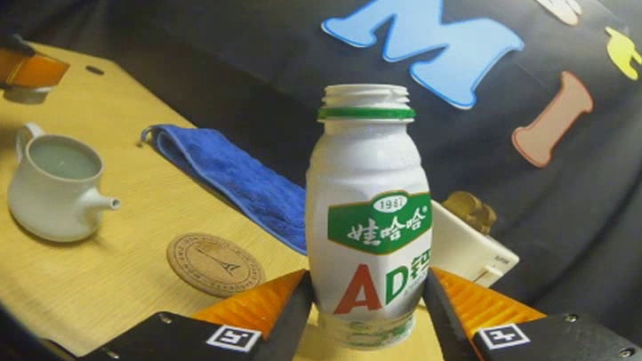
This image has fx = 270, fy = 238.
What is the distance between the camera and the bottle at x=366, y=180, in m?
0.100 metres.

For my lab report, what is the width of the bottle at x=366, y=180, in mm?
54 millimetres.

